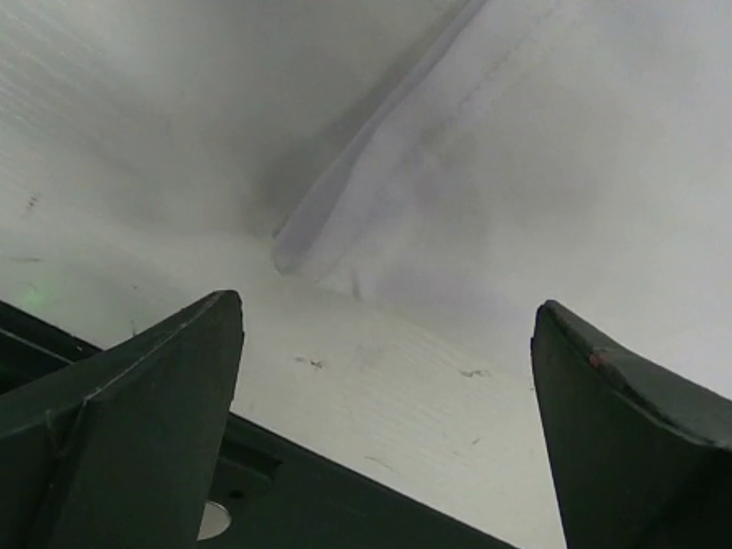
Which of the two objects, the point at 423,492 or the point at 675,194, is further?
the point at 423,492

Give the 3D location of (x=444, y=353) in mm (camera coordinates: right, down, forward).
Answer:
(25, 25, 205)

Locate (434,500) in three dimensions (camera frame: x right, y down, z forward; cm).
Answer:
(2.8, 9.1, 26.5)

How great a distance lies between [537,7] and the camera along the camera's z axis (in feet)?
0.43

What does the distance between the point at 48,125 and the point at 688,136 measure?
153 millimetres

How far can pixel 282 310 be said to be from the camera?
189mm

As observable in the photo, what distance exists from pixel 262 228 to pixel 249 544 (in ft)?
0.54

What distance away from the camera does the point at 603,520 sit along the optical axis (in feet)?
0.31

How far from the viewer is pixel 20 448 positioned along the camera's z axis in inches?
2.74

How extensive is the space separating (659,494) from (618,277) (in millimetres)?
124

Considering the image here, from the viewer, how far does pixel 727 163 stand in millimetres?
161

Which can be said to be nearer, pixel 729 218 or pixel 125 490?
pixel 125 490

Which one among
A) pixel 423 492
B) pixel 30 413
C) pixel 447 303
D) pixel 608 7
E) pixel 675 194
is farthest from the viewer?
pixel 423 492

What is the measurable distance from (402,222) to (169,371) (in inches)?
3.14

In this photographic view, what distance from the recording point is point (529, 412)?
229 mm

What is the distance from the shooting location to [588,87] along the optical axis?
0.478 feet

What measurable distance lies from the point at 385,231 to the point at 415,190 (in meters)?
0.01

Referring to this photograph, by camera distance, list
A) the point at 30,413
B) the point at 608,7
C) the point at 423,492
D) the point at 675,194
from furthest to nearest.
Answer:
the point at 423,492
the point at 675,194
the point at 608,7
the point at 30,413

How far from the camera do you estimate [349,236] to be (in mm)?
172

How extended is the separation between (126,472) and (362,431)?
144 mm

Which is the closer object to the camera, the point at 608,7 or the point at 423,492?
the point at 608,7

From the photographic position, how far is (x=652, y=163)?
161mm

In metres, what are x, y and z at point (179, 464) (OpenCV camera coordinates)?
(-0.032, 0.032, 0.115)
